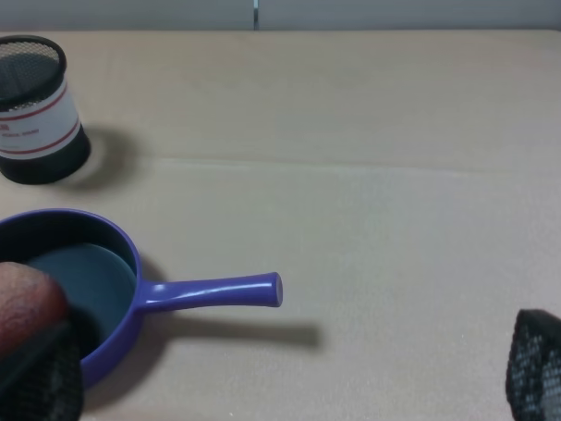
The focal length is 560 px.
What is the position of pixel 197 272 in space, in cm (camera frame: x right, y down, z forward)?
(-6.6, 4.9, 44.5)

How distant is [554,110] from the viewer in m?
0.59

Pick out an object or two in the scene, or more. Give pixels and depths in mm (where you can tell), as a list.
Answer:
- peach (12, 303): 357 mm
- pan (118, 309)

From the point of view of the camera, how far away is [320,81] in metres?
0.61

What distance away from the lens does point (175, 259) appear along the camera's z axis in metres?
0.45

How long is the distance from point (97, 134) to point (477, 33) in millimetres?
453

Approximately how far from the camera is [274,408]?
0.38 metres

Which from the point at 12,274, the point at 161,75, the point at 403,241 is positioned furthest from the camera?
the point at 161,75

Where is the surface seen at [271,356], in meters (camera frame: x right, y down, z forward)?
(-0.007, 0.104, 0.401)

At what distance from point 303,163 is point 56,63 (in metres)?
0.23

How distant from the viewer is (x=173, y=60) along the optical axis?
625mm

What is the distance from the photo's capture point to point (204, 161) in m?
0.53

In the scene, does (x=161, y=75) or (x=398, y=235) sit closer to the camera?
(x=398, y=235)

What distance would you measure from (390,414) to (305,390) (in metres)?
0.06

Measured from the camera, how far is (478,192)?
0.51 meters

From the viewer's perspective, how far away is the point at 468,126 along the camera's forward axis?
1.871ft

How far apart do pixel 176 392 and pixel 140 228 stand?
14.8 centimetres

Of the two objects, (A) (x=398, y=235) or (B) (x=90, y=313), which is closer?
(B) (x=90, y=313)
